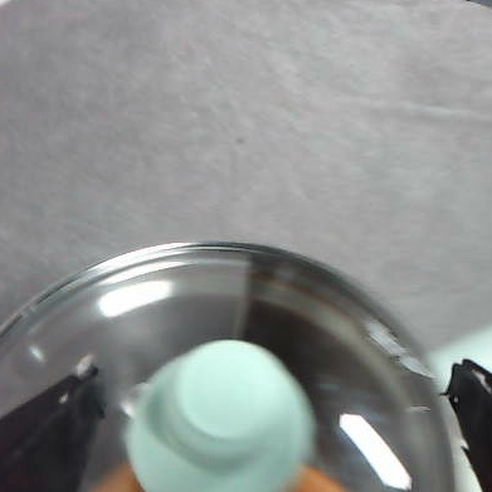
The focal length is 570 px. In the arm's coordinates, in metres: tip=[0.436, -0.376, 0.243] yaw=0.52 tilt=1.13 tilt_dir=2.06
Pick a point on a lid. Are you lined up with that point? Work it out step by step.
Lid: at (198, 381)
Going straight down, the gripper lands at: (276, 442)
Error right in the picture ≈ -0.019 m
Error up in the picture ≈ 0.009 m
Picture right, in the arm's axes = (cos(yaw), sin(yaw)) = (cos(0.52), sin(0.52)) = (0.868, 0.497)
Picture up, in the arm's axes = (-sin(yaw), cos(yaw)) = (-0.497, 0.868)
Move = error right · picture right + error up · picture up = -0.019 · (0.868, 0.497) + 0.009 · (-0.497, 0.868) = (-0.021, -0.002) m
Target = tip + move = (0.436, -0.376) + (-0.021, -0.002) = (0.415, -0.378) m
Distance to move = √((-0.021)² + (-0.002)²) = 0.021 m
Lined up (within 0.02 m)? 0.021 ≥ 0.02, so no
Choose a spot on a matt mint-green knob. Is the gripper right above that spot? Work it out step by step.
Matt mint-green knob: at (223, 430)
Going straight down, the gripper lands at: (276, 442)
Error right in the picture ≈ -0.013 m
Error up in the picture ≈ -0.002 m
Picture right, in the arm's axes = (cos(yaw), sin(yaw)) = (cos(0.52), sin(0.52)) = (0.868, 0.497)
Picture up, in the arm's axes = (-sin(yaw), cos(yaw)) = (-0.497, 0.868)
Move = error right · picture right + error up · picture up = -0.013 · (0.868, 0.497) + (-0.002) · (-0.497, 0.868) = (-0.010, -0.008) m
Target = tip + move = (0.436, -0.376) + (-0.010, -0.008) = (0.426, -0.384) m
Distance to move = √((-0.010)² + (-0.008)²) = 0.013 m
Lined up (within 0.02 m)? 0.013 < 0.02, so yes
